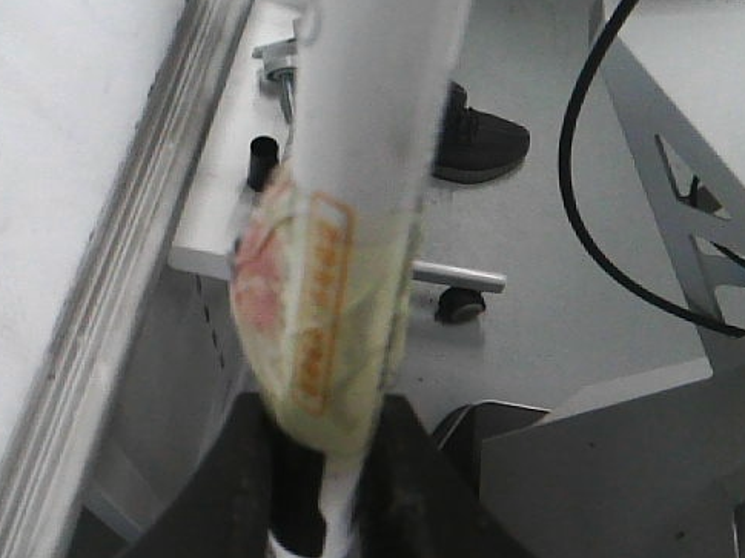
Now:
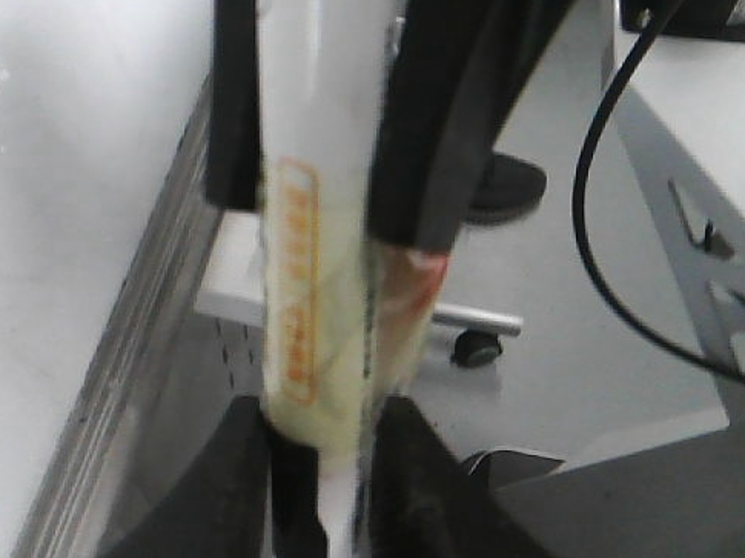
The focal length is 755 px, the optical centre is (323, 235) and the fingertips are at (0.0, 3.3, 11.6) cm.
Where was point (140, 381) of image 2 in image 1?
[111, 337]
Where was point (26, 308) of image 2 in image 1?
out of view
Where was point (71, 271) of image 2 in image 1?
[34, 222]
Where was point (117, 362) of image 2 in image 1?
[86, 316]
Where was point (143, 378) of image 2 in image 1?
[114, 334]
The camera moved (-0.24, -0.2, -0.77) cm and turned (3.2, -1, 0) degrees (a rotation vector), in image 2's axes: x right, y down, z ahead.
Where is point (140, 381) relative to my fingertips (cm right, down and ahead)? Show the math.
Match in image 1: (111, 337)
Lens distortion: small
Without the rotation = (111, 337) rotated by (-3.2, 1, 0) degrees = (123, 380)
Shift in x = 123 - 140 = -17 px
Pixels from centre = 123 - 323 = -200 px
Depth = (focal length * move right - pixels from centre * move ahead) / shift = (755 * (-0.24) - (-200) * (-0.77)) / (-17) = (-181.2 - 154) / (-17) = -335.2 / (-17) = 19.7 cm
Right of the camera = (x - centre x) * depth / focal length = (140 - 323) * 19.7 / 755 = -4.8 cm
Down from the camera = (y - centre y) * depth / focal length = (381 - 235) * 19.7 / 755 = 3.8 cm
Offset = (right, down, depth) - fingertips = (-4.8, 3.8, 19.7) - (0.0, 3.3, 11.6) = (-4.8, 0.5, 8.1) cm
Between the fingers? no
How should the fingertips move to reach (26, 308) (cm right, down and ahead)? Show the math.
Match in image 1: out of view, so can't triangulate
Depth: about 18.4 cm
Right of the camera = (x - centre x) * depth / focal length = (26 - 323) * 18.4 / 755 = -7.2 cm
Down from the camera = (y - centre y) * depth / focal length = (308 - 235) * 18.4 / 755 = 1.8 cm
Offset = (right, down, depth) - fingertips = (-7.2, 1.8, 18.4) - (0.0, 3.3, 11.6) = (-7.2, -1.5, 6.8) cm
Between the fingers? no
